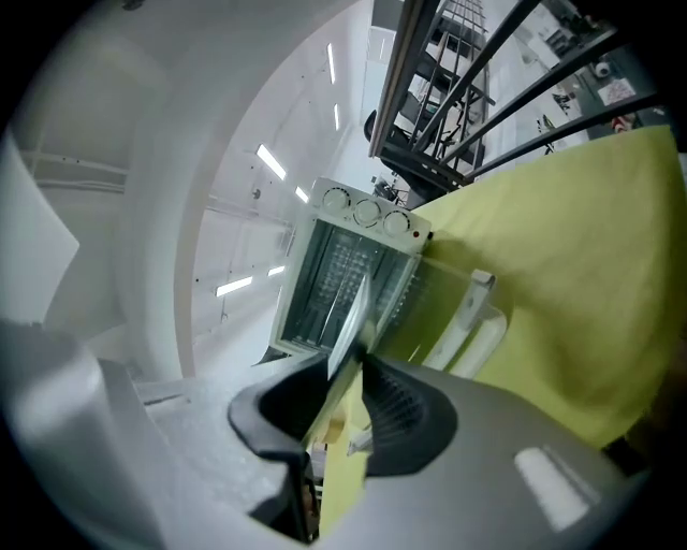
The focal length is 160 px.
Between the spot at pixel (479, 336) and the spot at pixel (200, 214), the more distant from the lens is the spot at pixel (200, 214).
When the spot at pixel (208, 345) and the spot at pixel (354, 425) are compared by camera distance, the farther is the spot at pixel (208, 345).
Seen from the camera, of the spot at pixel (258, 134) and the spot at pixel (232, 263) the further one is the spot at pixel (232, 263).
From where the picture was taken, the spot at pixel (300, 337) is about 427 mm away.
